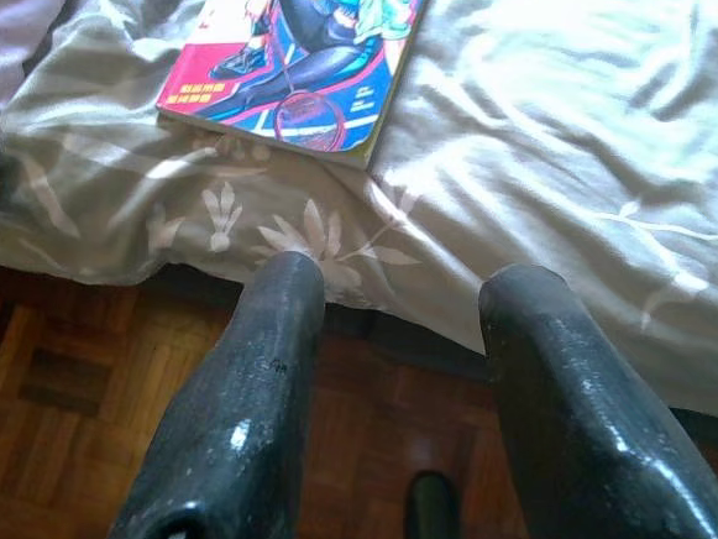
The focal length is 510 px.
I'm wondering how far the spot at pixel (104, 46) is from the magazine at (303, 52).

About 13.4 cm.

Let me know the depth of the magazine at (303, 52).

About 33.0 cm.

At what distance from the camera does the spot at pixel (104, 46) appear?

About 33.1 cm.

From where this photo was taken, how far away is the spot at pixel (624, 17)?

About 33.6 cm.

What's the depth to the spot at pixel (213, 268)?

About 34.7 cm.

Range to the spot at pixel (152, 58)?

About 33.6 cm.

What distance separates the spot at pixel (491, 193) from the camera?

About 31.4 cm.

